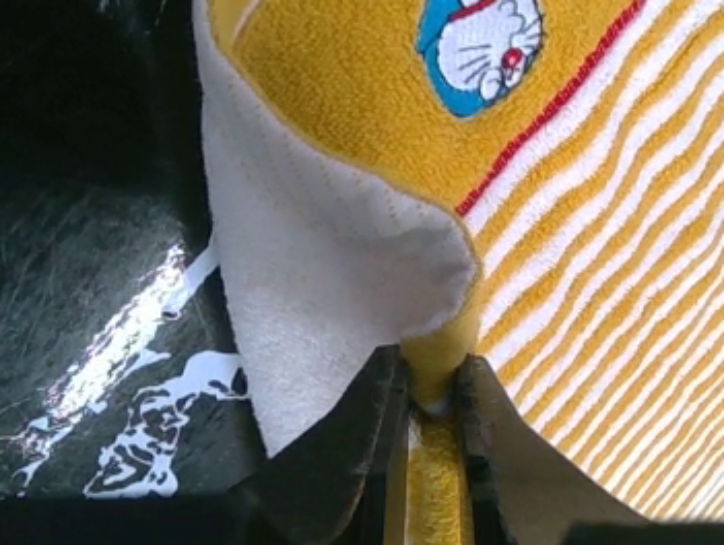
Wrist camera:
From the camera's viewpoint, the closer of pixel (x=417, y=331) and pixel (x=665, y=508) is pixel (x=417, y=331).
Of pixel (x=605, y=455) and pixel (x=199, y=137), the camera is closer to pixel (x=199, y=137).
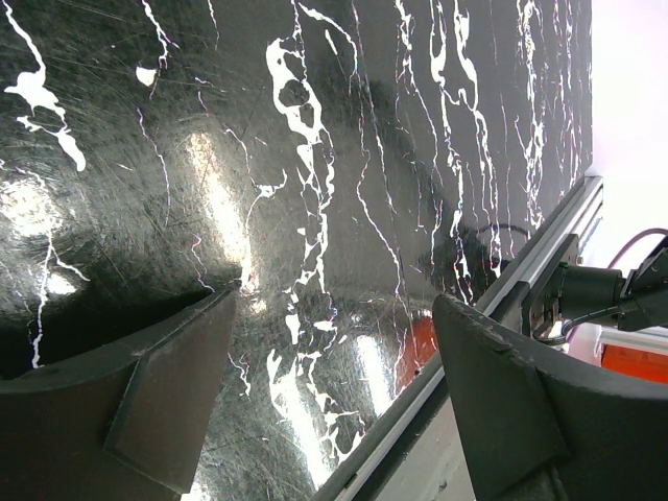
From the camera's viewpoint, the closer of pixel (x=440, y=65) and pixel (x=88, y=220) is pixel (x=88, y=220).
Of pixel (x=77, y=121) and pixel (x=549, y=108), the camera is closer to pixel (x=77, y=121).
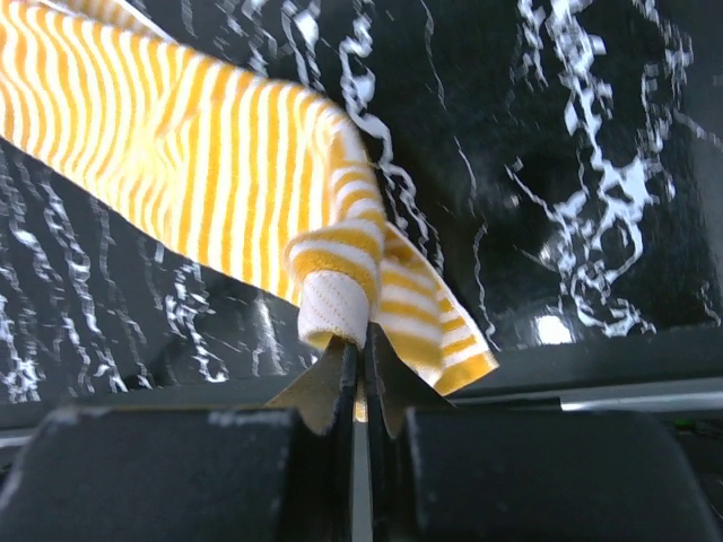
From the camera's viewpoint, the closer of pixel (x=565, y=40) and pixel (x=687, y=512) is pixel (x=687, y=512).
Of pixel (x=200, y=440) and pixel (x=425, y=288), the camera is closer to pixel (x=200, y=440).
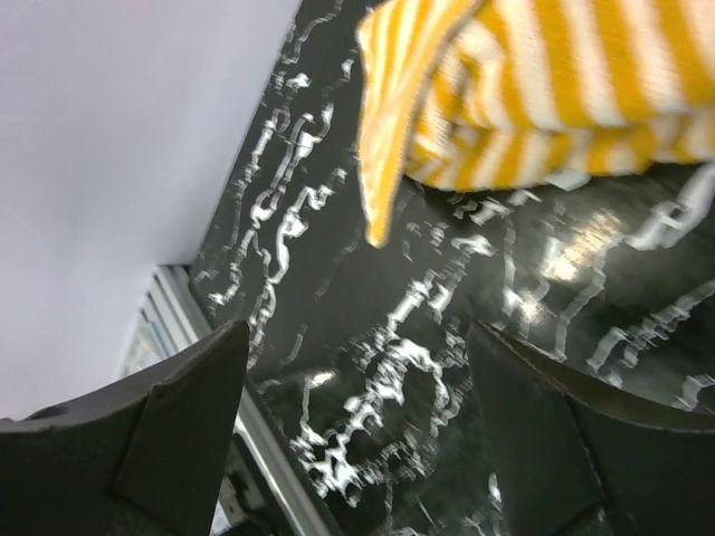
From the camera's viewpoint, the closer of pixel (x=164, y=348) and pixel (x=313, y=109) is pixel (x=313, y=109).
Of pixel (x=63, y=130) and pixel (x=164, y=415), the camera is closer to pixel (x=164, y=415).
